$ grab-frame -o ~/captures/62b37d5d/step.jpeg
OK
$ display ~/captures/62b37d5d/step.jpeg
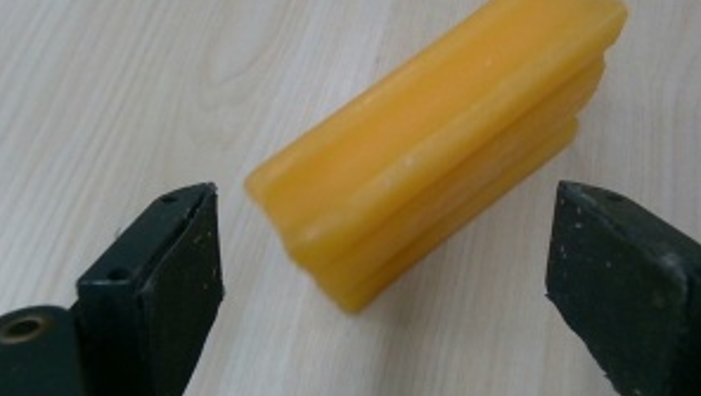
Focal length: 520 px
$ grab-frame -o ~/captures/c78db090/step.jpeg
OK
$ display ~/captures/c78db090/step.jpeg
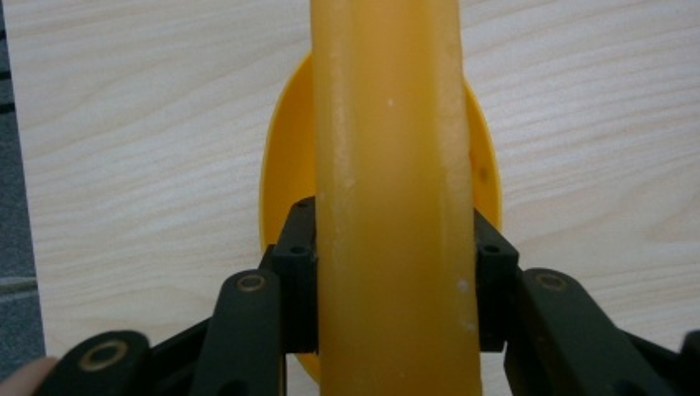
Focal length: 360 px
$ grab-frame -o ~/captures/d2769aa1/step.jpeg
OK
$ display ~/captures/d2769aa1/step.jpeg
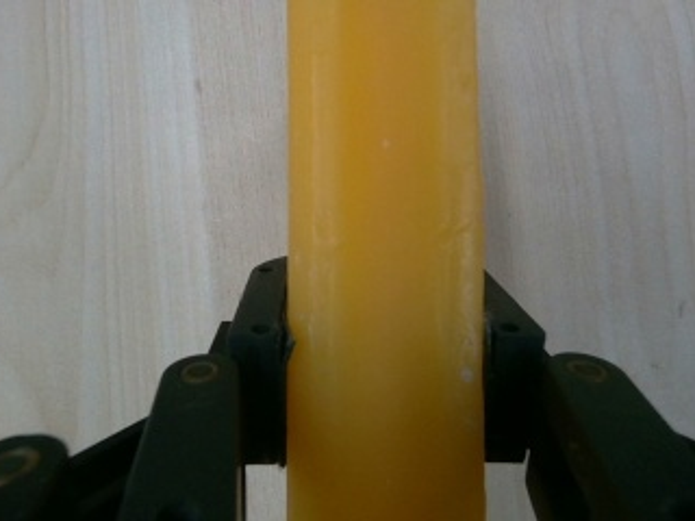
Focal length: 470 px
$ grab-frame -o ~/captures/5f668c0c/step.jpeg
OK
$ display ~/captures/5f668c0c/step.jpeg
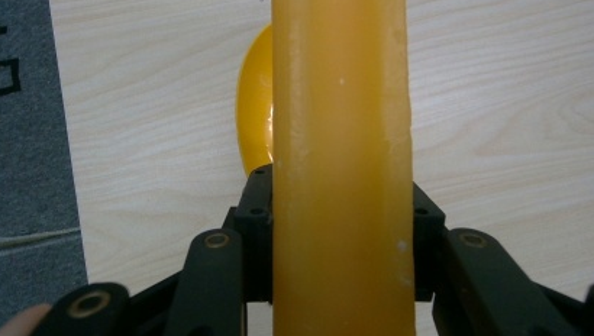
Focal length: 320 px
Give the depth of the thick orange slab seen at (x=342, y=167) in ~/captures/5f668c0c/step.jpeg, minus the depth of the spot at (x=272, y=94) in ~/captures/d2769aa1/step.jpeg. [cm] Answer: -7.8 centimeters
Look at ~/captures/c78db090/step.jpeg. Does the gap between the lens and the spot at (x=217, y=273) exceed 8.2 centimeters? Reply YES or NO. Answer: YES
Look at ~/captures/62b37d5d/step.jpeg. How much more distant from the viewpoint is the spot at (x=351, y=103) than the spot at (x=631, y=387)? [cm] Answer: 5.4 centimeters
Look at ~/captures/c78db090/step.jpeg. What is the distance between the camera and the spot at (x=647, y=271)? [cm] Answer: 16.9 centimeters
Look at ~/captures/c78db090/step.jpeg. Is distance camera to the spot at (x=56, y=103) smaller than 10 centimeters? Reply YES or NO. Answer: NO
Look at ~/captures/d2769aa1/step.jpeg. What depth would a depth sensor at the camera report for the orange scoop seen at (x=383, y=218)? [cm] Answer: 7.2 centimeters
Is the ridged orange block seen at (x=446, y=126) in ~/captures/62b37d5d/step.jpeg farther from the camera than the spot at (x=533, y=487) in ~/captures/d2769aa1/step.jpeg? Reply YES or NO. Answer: YES
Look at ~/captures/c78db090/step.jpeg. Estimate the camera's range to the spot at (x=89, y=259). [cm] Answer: 16.8 centimeters
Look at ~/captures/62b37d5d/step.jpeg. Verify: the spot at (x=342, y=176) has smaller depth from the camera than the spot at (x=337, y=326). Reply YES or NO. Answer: YES
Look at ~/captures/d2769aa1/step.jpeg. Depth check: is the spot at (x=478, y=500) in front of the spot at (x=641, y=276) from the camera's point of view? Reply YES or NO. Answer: YES
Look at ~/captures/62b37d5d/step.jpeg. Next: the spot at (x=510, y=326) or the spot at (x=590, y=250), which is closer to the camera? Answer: The spot at (x=590, y=250)
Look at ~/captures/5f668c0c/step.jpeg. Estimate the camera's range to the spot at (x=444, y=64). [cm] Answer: 24.0 centimeters
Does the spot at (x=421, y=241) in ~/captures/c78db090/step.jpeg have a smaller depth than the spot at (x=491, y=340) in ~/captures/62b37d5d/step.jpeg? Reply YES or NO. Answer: YES
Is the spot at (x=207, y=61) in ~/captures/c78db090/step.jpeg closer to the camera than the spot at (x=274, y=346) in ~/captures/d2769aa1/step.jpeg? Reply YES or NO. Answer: NO
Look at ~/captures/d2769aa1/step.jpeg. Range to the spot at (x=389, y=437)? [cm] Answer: 7.0 centimeters
